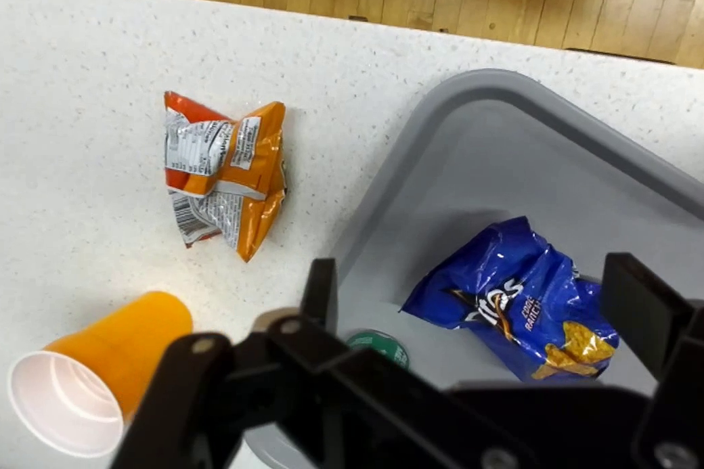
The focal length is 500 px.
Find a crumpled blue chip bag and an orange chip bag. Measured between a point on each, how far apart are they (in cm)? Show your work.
Crumpled blue chip bag: at (508, 300), depth ≈ 33.4 cm
Orange chip bag: at (227, 174), depth ≈ 34.2 cm
Offset in the image plane ≈ 21.0 cm
Depth offset = 34.2 − 33.4 = 0.8 cm
Straight-line distance = √(offset in the image plane² + depth offset²) = √(21.0² + 0.8²) = 21.0 cm
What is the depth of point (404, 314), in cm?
40.0
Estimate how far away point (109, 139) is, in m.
0.40
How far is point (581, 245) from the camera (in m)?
0.35
